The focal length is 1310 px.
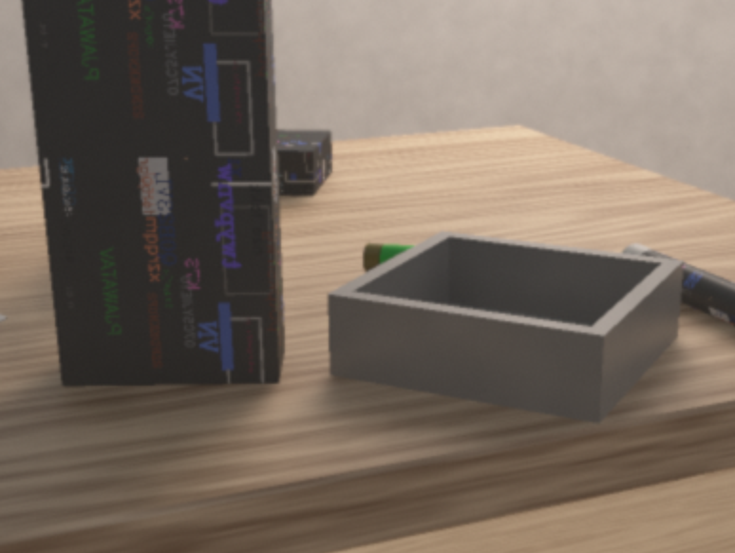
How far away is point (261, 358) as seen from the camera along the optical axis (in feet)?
1.722

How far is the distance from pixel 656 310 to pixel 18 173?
52.9 cm

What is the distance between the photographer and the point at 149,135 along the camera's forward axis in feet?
1.638

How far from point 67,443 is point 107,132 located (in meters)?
0.118

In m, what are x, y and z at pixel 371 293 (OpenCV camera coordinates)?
(0.002, 0.007, 0.546)

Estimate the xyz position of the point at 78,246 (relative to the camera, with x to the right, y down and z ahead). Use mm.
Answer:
(-111, -11, 511)

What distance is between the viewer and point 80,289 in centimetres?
51.7

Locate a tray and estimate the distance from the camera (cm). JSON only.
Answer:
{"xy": [504, 344], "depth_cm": 49.5}

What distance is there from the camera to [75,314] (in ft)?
1.704

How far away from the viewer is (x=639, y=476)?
0.495 m

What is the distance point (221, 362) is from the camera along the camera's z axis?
1.723 ft

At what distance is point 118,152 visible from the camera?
1.644 ft

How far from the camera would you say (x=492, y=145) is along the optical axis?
0.996 metres
